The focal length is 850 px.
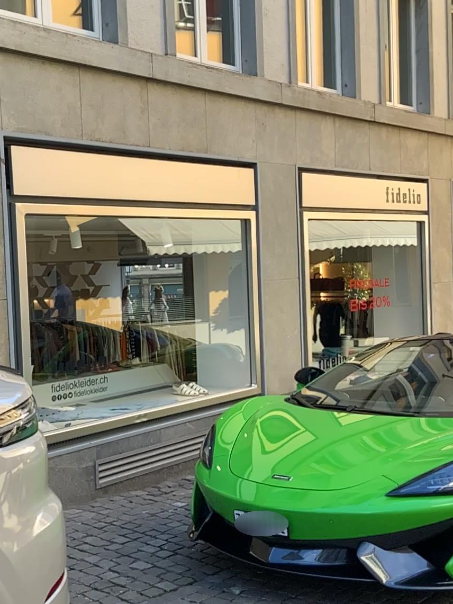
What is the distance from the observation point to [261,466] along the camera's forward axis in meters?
4.17

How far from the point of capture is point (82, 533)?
4838 millimetres

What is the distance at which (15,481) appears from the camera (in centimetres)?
234

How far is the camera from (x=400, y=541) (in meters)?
3.89

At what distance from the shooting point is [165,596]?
3.93 metres

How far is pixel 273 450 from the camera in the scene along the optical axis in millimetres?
4286

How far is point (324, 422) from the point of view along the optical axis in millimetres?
4596

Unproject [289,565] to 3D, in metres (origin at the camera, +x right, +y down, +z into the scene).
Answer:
(0.31, 1.32, 4.28)

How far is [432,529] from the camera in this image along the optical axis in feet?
12.5

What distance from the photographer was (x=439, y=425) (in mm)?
4315
